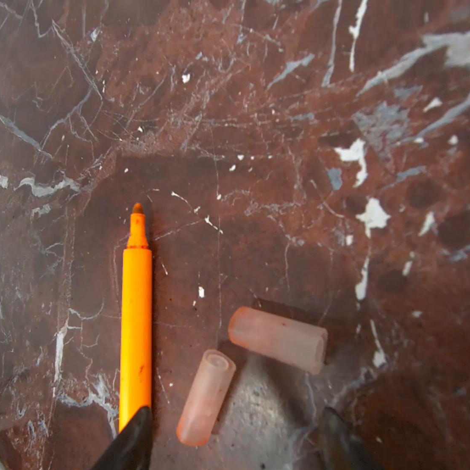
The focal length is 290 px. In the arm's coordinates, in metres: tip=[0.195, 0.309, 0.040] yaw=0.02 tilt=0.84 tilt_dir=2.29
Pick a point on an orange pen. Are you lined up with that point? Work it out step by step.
Orange pen: at (136, 290)
Spot straight below the gripper: (269, 396)
Offset right in the image ≈ -0.071 m
Offset up in the image ≈ 0.042 m
Image right, in the arm's axes = (cos(yaw), sin(yaw)) = (cos(0.02), sin(0.02)) = (1.000, 0.020)
Image up, in the arm's axes = (-sin(yaw), cos(yaw)) = (-0.020, 1.000)
Move = offset right * image right + offset up * image up = -0.071 * (1.000, 0.020) + 0.042 * (-0.020, 1.000) = (-0.072, 0.041) m
Goal = tip + move = (0.195, 0.309) + (-0.072, 0.041) = (0.123, 0.350) m
Length of the move = sqrt((-0.072)^2 + 0.041^2) = 0.083 m
Lined up (within 0.02 m)? 0.083 >= 0.02, so no
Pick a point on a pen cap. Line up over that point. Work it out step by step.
Pen cap: at (286, 340)
Spot straight below the gripper: (269, 396)
Offset right in the image ≈ 0.013 m
Offset up in the image ≈ 0.023 m
Image right, in the arm's axes = (cos(yaw), sin(yaw)) = (cos(0.02), sin(0.02)) = (1.000, 0.020)
Image up, in the arm's axes = (-sin(yaw), cos(yaw)) = (-0.020, 1.000)
Move = offset right * image right + offset up * image up = 0.013 * (1.000, 0.020) + 0.023 * (-0.020, 1.000) = (0.013, 0.023) m
Goal = tip + move = (0.195, 0.309) + (0.013, 0.023) = (0.208, 0.332) m
Length of the move = sqrt(0.013^2 + 0.023^2) = 0.026 m
Lined up before moving (within 0.02 m)? 0.026 >= 0.02, so no
